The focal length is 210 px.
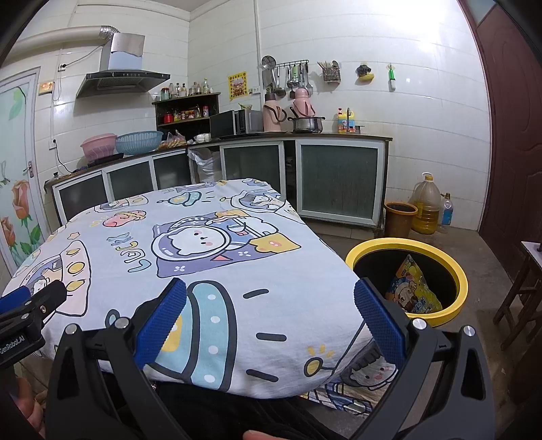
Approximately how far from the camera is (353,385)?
0.698 ft

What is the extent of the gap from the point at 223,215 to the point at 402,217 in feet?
4.115

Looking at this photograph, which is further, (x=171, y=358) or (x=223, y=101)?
(x=223, y=101)

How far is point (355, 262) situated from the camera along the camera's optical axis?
1.319ft

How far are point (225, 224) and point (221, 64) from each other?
247.4 centimetres

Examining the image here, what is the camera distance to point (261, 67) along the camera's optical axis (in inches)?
69.96

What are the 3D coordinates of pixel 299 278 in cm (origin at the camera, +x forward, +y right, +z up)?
(27.1, 3.7, -7.8)

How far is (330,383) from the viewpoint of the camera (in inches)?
8.70

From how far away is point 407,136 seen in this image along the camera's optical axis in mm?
1439

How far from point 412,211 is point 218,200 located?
1385 mm

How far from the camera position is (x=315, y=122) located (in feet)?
4.564

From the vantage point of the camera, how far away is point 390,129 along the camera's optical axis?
149.6 cm

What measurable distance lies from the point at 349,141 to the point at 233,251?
1177 mm

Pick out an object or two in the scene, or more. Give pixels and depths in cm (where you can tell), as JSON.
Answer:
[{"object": "table", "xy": [237, 271], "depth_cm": 29.0}, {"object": "snack wrapper", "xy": [412, 288], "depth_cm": 37.2}, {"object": "yellow-rimmed bin", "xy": [457, 274]}]

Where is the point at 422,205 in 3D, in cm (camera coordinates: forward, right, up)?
(140.4, 126.8, 11.8)

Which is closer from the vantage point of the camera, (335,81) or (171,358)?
(171,358)

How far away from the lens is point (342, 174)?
1.333 metres

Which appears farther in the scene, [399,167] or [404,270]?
[399,167]
